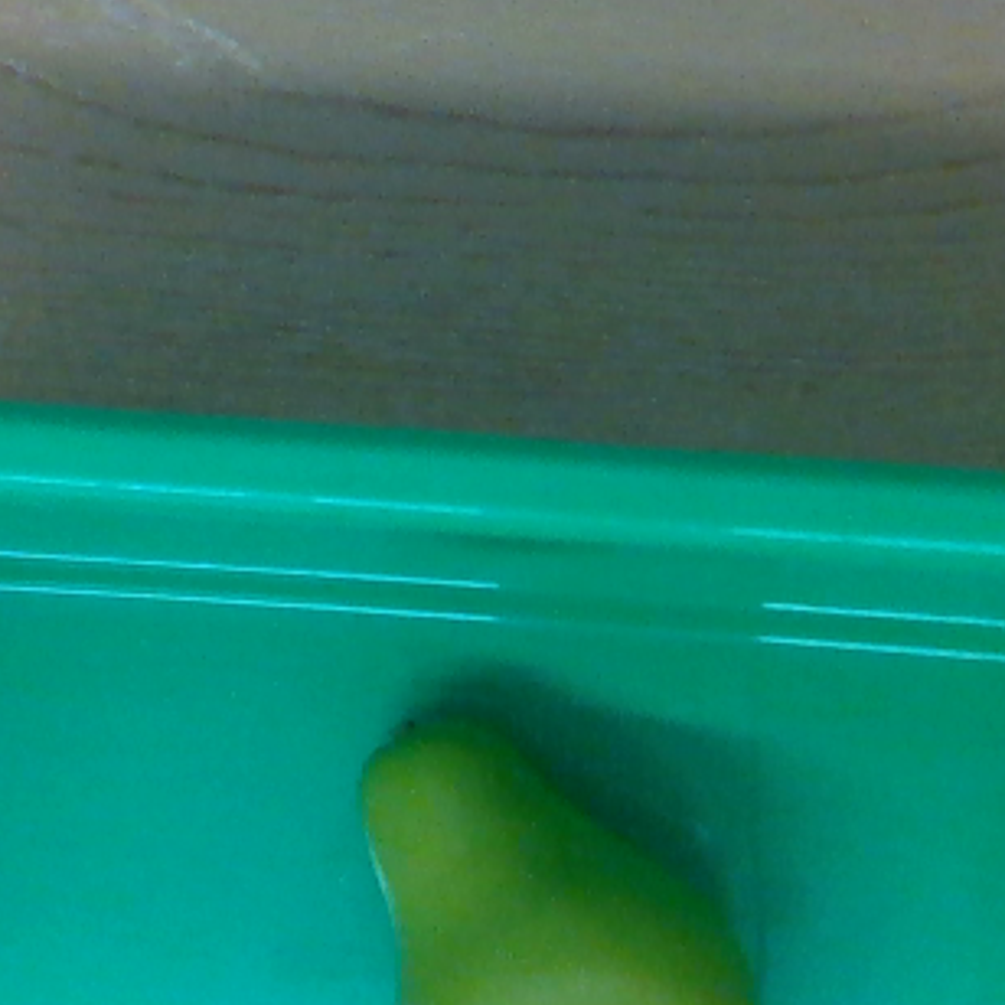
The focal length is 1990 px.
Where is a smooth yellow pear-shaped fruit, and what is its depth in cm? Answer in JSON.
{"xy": [579, 990], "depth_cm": 34.3}
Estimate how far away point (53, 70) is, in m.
0.40
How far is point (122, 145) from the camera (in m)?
0.40
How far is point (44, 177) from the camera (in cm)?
40.3
